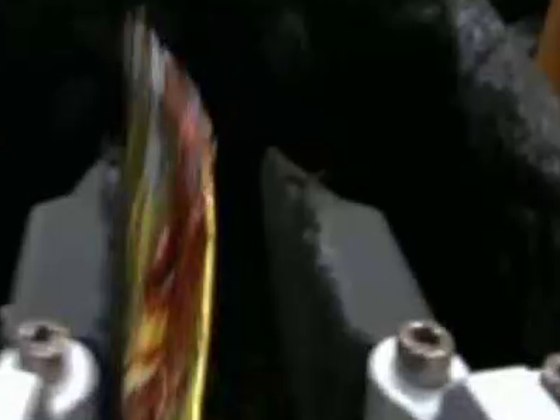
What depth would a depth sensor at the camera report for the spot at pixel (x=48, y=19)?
10.2 in
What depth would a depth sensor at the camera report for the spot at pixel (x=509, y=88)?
7.6 in
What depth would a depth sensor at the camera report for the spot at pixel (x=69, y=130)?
11.2 in
